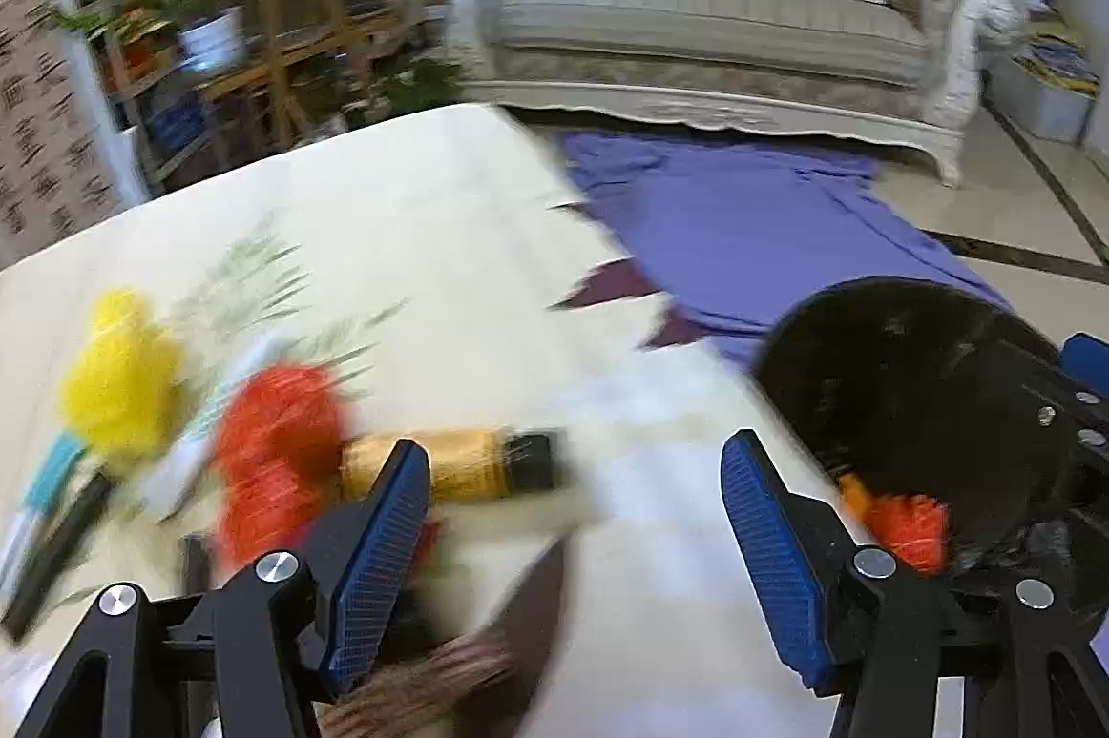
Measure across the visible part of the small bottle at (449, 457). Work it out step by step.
Physical size ≈ 2.4 cm
Endpoints: (449, 430), (449, 502)
Size in pixels = 502 − 430 = 72 px
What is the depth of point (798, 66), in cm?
144.6
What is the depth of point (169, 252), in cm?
32.0
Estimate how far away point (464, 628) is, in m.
0.156
